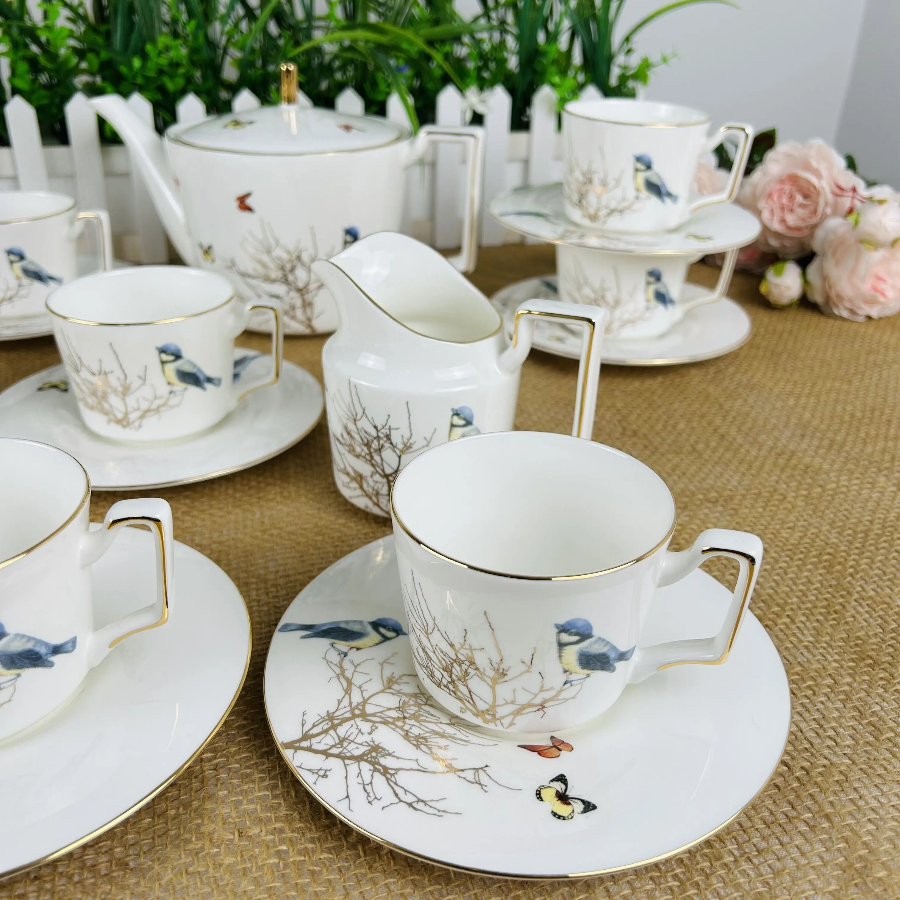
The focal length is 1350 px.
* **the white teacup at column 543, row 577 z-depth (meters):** 0.41
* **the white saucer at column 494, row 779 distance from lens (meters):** 0.42
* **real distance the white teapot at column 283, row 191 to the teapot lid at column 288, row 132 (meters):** 0.03
